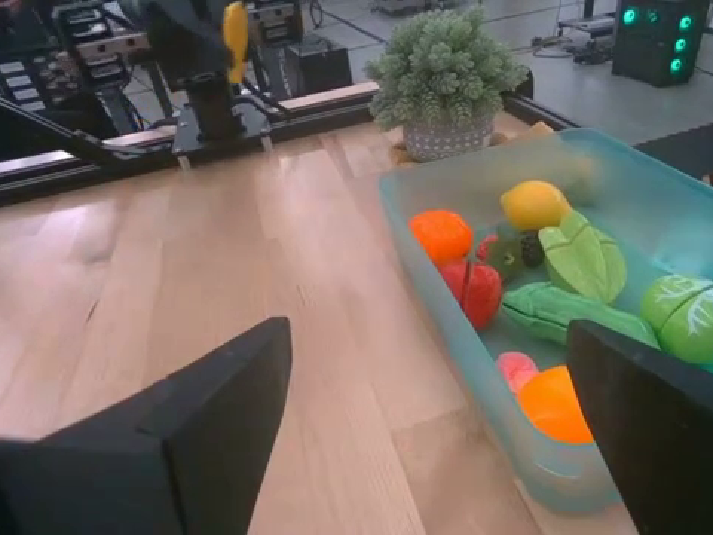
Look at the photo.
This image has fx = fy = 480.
(1) Say the depth of the point at (290,265).
Options: 415 millimetres | 238 millimetres | 136 millimetres
Solution: 415 millimetres
(2) distance from camera to the point at (351,332)?
Options: 192 millimetres | 336 millimetres | 110 millimetres | 588 millimetres
Solution: 336 millimetres
(3) Would you say the point at (113,367) is behind the point at (375,485), depth-wise, from the camera's view?
Options: Yes | No
Solution: Yes
(4) Distance of the point at (113,367) relative to the point at (226,51)?
Options: 138 millimetres | 238 millimetres
Solution: 238 millimetres
(5) Range to the point at (207,48)?
Options: 1666 millimetres | 367 millimetres | 781 millimetres | 3550 millimetres
Solution: 367 millimetres
(6) Checking: how far is the point at (226,51) from my camera right now?
Options: 352 millimetres | 1397 millimetres | 177 millimetres | 701 millimetres
Solution: 352 millimetres
(7) depth from camera for the point at (232,348)
Options: 88 millimetres | 186 millimetres | 41 millimetres
Solution: 88 millimetres
(8) Any idea how far the point at (351,332) is from the point at (375,485)?
Options: 65 millimetres | 200 millimetres | 114 millimetres | 349 millimetres
Solution: 114 millimetres
